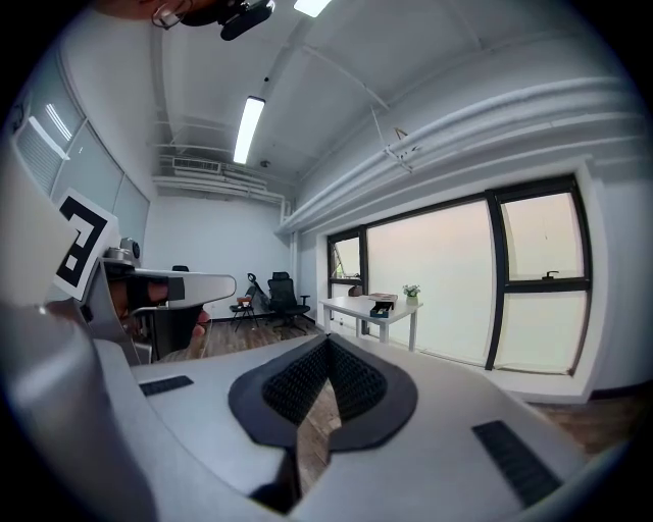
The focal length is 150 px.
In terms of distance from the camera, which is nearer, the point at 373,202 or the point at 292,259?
the point at 373,202

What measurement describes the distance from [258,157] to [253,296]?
2.777m

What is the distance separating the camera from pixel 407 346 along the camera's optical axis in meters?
1.654

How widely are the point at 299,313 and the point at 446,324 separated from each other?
1988 millimetres

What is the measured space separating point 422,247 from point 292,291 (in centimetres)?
233.1

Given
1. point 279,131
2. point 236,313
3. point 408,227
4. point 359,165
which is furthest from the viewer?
point 236,313

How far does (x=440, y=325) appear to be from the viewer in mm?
1399

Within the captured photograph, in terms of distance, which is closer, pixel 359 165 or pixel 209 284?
pixel 209 284

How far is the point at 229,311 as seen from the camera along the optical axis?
2.745 meters

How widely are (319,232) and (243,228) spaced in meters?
1.717

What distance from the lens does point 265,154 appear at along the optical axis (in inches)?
97.82

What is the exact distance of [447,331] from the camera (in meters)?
1.324

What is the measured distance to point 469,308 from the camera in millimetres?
1167

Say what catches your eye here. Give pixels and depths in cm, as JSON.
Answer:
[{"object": "small potted plant", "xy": [412, 295], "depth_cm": 122.2}, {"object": "dark box", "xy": [383, 306], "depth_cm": 119.9}]

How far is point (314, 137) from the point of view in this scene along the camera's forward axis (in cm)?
215.8

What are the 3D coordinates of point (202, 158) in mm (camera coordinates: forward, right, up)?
(2082, -2374, 1888)

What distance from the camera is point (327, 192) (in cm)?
170.6

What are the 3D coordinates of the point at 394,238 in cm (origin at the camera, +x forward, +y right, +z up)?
(195.1, 86.7, 28.1)
